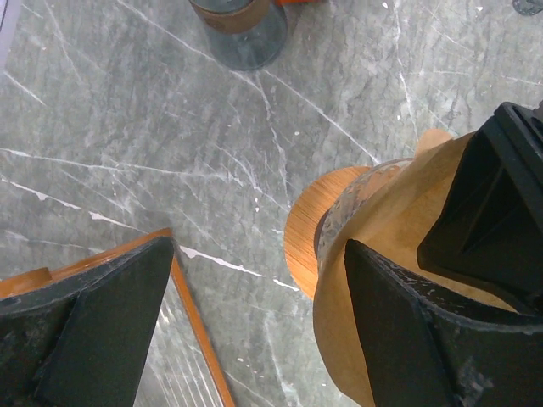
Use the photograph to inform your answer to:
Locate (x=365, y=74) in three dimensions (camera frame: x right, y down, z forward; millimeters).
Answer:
(100, -139, 350)

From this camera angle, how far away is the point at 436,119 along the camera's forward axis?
345mm

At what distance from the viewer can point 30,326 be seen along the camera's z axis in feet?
0.22

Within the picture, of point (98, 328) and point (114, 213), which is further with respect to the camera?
point (114, 213)

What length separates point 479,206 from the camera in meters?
0.13

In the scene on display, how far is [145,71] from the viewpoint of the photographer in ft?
1.23

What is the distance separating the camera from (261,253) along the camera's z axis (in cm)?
37.1

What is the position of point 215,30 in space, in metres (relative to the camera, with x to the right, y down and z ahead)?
(-0.048, -0.154, 0.290)

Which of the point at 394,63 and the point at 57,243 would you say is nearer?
the point at 394,63

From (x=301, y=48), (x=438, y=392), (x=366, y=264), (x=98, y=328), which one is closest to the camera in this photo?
(x=438, y=392)

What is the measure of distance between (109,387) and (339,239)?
0.10 m

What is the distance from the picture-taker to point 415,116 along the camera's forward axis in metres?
0.35

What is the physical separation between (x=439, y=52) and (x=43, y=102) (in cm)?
44.8

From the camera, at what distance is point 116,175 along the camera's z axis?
38.4 cm

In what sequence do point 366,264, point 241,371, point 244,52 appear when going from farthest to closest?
1. point 241,371
2. point 244,52
3. point 366,264

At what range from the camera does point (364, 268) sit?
0.405 ft

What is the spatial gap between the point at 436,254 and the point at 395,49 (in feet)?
0.89

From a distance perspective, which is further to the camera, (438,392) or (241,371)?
(241,371)

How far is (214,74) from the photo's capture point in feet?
1.20

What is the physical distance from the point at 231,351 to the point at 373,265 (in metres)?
0.31

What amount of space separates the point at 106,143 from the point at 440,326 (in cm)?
39.9

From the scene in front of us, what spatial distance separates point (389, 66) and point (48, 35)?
390 mm

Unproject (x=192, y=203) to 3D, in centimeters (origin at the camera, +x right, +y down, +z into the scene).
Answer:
(-8.9, -0.3, 37.6)
